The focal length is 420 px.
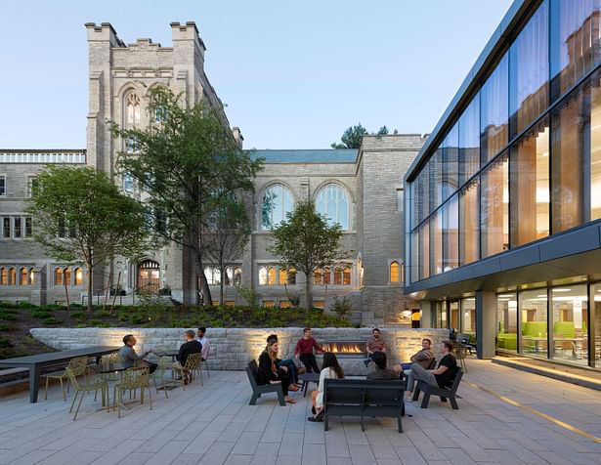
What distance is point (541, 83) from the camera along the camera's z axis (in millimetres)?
9688

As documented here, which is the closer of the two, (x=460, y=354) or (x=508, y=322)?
(x=460, y=354)

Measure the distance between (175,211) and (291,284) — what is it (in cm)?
1454

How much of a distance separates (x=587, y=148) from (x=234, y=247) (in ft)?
63.6

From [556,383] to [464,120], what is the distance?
911 cm

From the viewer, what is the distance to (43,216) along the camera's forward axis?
2019cm

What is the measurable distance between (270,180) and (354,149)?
1291 centimetres

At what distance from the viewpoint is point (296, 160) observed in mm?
40781

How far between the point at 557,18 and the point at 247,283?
1076 inches

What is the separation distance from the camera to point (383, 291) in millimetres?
28375

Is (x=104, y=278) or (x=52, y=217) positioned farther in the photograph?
(x=104, y=278)

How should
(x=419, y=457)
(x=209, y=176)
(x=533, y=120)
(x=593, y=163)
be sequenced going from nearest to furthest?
(x=419, y=457)
(x=593, y=163)
(x=533, y=120)
(x=209, y=176)

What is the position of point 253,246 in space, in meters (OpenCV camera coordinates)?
(-3.79, 1.14, 33.72)

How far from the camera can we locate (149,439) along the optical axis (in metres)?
6.04

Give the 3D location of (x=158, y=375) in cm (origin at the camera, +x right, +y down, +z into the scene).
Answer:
(-302, 305, 889)

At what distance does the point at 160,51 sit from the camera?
109 ft

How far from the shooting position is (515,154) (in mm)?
10961

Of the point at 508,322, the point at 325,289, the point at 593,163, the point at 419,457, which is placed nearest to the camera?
the point at 419,457

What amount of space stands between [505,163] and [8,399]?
13.3m

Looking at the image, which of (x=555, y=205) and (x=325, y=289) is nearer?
(x=555, y=205)

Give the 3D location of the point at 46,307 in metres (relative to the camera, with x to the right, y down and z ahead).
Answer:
(-11.00, 3.24, 18.08)

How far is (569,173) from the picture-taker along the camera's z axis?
8.45 metres

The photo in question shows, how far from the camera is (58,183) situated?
17.5 meters
